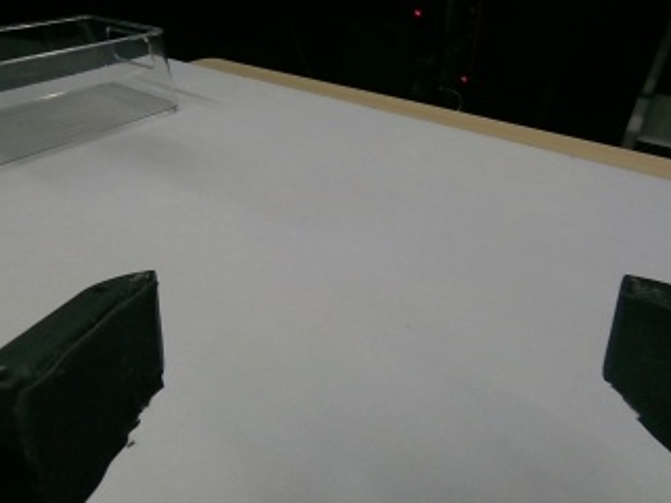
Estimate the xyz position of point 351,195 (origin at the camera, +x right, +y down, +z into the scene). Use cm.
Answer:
(1.2, -4.0, 33.2)

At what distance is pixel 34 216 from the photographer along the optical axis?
318mm

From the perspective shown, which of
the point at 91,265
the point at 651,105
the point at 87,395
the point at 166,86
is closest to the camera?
the point at 87,395

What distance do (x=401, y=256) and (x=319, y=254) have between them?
4.9cm

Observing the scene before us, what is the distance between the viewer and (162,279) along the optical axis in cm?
25.9

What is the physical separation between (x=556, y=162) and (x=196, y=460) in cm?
33.7

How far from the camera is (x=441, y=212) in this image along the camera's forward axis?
1.023 ft

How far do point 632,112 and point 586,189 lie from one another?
4.571 feet

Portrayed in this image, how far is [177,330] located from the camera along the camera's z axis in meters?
0.230

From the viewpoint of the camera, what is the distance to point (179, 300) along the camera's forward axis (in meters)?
0.246

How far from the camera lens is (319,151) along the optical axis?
39.5 cm

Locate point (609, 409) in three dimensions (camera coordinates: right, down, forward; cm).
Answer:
(11.3, 6.5, 18.7)

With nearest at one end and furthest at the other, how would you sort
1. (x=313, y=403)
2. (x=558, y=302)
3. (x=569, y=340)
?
(x=313, y=403), (x=569, y=340), (x=558, y=302)

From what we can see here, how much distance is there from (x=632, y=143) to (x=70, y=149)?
5.311 feet

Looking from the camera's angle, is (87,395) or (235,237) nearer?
(87,395)

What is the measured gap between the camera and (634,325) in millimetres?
82

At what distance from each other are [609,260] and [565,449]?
0.135 metres

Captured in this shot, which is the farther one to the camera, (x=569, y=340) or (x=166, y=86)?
(x=166, y=86)

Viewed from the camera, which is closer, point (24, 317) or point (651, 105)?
point (24, 317)

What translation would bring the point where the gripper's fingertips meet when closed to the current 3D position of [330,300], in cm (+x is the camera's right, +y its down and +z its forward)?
(-1.2, 2.0, 13.1)

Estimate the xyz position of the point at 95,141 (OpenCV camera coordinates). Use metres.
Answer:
(-0.224, -0.103, 0.425)

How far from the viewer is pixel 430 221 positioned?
0.303 m

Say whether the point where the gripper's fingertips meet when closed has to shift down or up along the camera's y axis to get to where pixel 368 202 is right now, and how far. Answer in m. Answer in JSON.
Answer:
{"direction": "up", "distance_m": 0.041}

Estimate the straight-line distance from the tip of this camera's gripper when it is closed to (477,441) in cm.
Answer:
10.5

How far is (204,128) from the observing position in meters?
0.443

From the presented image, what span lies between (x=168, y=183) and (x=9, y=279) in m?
0.129

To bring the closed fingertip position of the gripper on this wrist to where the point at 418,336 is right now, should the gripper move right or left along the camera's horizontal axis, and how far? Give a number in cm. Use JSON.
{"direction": "right", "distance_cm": 3.1}
